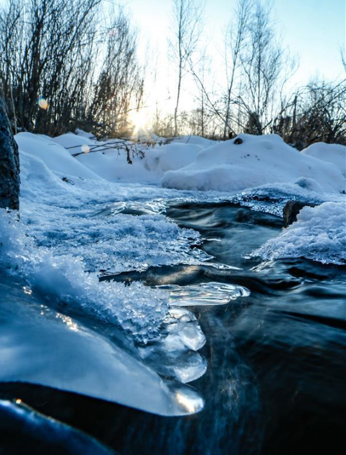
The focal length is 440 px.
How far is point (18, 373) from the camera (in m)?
0.964
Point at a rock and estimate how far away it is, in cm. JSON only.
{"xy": [293, 211], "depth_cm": 183.9}
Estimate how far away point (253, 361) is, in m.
1.086
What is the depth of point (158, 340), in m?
1.089
